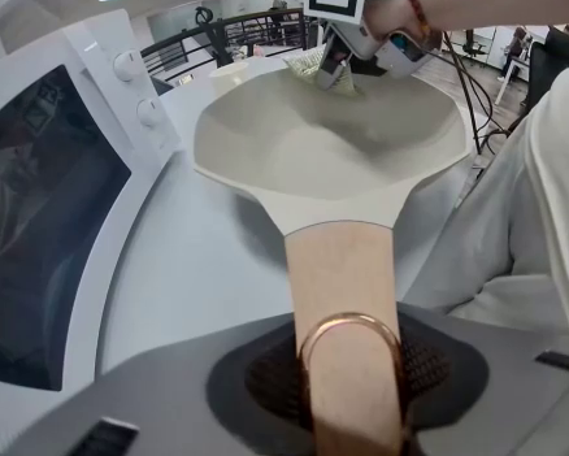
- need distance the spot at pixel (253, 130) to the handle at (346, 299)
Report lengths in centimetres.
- Around 28 cm.
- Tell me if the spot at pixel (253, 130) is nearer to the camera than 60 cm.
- Yes.
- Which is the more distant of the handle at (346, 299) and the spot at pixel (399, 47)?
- The spot at pixel (399, 47).
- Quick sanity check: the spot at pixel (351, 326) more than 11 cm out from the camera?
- No.
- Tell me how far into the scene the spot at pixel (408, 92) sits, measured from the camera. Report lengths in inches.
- Around 8 in.
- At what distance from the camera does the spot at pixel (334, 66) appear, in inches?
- Around 8 in.
